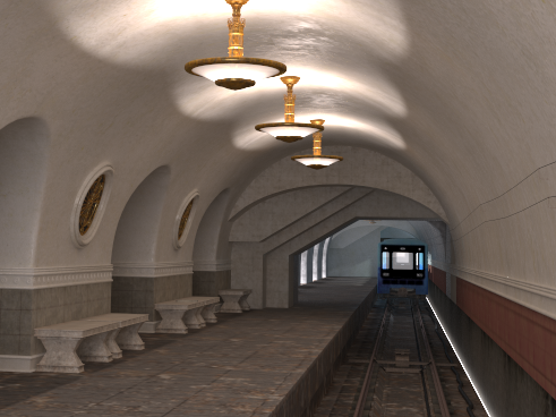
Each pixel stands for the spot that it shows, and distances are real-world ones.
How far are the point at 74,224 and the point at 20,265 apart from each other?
50.6 inches

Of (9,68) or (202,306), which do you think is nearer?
(9,68)

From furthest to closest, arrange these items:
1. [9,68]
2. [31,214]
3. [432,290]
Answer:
[432,290] > [31,214] > [9,68]

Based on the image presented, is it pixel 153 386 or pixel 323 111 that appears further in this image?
pixel 323 111

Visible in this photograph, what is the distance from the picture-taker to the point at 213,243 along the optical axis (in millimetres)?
23781

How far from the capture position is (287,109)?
14.6 m

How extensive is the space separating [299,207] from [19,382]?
48.1ft

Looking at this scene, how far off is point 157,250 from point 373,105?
4843 millimetres

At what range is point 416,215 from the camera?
2625 centimetres

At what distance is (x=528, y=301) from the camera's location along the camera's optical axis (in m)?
10.4

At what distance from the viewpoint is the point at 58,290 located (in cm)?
1278

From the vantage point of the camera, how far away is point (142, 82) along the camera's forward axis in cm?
1214

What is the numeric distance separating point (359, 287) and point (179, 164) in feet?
88.9

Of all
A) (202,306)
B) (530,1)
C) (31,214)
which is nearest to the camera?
(530,1)

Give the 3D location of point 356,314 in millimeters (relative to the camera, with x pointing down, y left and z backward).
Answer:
(2759, -2026, -26751)

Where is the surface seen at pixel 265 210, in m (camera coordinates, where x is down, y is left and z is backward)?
(0.04, 0.32, -25.15)

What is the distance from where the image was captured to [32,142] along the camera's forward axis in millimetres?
11242

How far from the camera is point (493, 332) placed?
1460 centimetres

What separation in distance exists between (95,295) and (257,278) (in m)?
11.7

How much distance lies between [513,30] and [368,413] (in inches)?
401

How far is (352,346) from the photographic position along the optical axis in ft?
90.0

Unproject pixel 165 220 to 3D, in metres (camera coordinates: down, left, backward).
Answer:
(0.21, 2.04, -18.17)

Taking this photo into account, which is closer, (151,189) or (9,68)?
(9,68)
